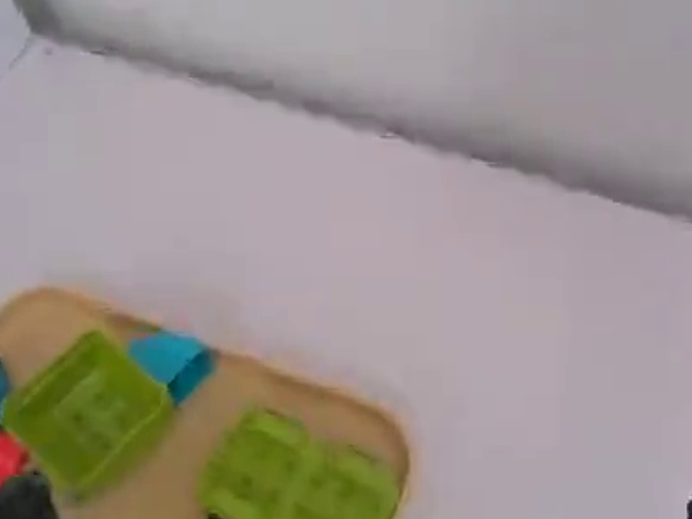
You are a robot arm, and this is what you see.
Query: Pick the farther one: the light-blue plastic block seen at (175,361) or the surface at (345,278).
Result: the surface at (345,278)
